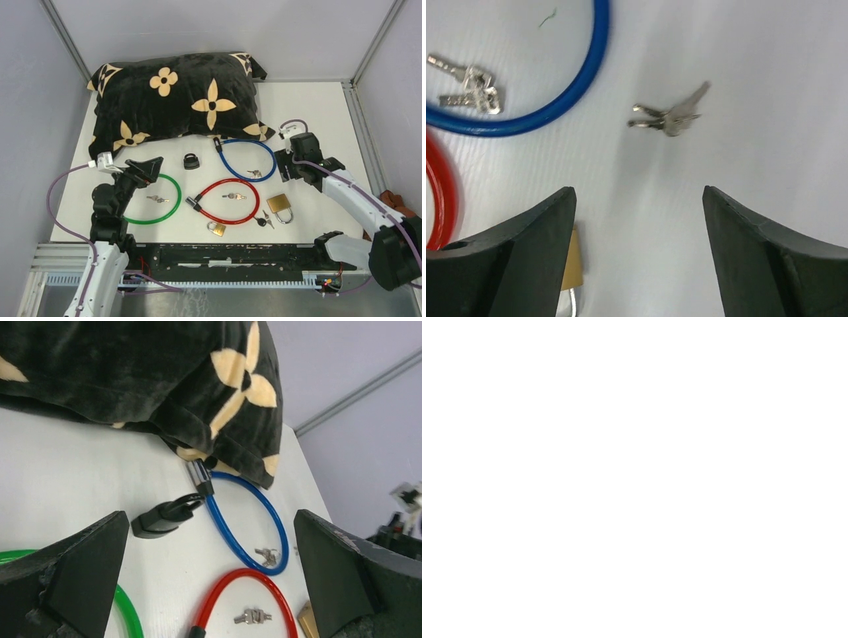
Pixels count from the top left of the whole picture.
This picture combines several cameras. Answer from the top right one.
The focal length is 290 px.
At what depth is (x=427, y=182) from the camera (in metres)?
0.21

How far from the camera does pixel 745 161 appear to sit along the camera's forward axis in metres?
0.24

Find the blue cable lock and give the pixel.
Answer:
[592,72]

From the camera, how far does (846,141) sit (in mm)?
252

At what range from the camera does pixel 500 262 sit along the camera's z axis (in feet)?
0.23

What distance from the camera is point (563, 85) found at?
8.13 inches

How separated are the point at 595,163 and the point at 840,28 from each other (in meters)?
0.23

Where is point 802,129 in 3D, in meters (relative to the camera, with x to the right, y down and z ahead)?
(0.144, -0.025, 0.243)

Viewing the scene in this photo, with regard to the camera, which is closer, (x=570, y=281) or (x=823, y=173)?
(x=570, y=281)

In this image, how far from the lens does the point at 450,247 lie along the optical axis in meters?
0.08

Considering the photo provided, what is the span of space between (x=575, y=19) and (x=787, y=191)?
0.738 ft

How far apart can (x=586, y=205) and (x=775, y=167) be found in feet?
0.54

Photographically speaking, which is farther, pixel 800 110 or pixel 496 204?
pixel 800 110

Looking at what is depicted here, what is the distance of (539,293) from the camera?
3.84 inches

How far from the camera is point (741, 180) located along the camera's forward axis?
244 millimetres

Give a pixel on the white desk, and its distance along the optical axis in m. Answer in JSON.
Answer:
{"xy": [793, 99], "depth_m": 0.235}

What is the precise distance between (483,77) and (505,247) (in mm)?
162

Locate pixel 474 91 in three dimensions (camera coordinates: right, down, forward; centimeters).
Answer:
(-11.3, -4.6, 19.8)
